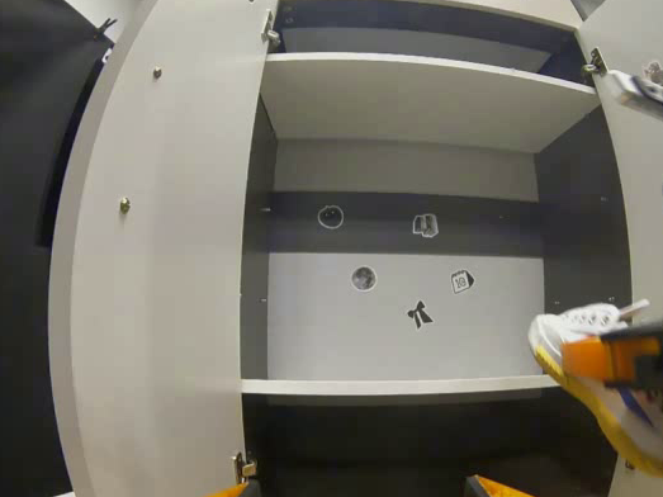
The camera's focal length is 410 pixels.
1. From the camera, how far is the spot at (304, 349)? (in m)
0.691 m.
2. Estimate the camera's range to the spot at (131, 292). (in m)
0.210 m.
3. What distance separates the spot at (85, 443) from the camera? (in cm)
14.1 cm.
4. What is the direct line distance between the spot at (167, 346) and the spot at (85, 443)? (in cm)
11.3 cm.
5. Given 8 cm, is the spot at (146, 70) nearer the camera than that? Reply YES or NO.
NO.
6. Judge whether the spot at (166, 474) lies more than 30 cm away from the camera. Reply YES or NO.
NO.
